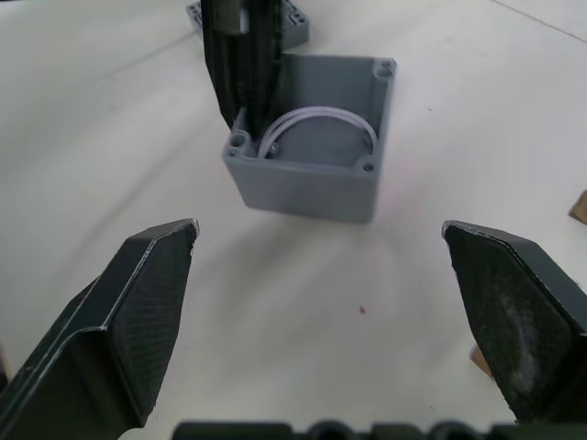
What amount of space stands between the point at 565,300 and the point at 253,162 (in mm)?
119

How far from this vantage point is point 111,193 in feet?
0.684

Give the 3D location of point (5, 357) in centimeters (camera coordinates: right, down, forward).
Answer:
(-13.5, 6.5, 16.5)

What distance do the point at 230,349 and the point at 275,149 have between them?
9.9 centimetres

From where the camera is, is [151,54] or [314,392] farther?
[151,54]

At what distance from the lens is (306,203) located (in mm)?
175

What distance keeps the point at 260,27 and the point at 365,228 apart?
0.341 feet

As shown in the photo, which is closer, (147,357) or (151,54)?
(147,357)

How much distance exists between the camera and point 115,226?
19.6 centimetres

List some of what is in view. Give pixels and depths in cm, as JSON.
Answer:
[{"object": "box", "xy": [312, 174], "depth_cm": 15.0}]

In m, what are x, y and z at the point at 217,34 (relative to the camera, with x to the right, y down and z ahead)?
(-0.035, -0.081, 0.158)

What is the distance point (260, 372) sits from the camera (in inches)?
5.89

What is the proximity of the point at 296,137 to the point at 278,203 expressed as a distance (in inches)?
1.59

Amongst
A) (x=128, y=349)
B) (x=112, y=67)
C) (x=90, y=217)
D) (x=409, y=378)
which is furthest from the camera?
(x=112, y=67)

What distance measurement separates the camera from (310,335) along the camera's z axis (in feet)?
0.514

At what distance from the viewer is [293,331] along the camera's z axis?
0.518 ft

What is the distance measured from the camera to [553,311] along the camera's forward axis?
62 mm

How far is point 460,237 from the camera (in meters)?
0.096
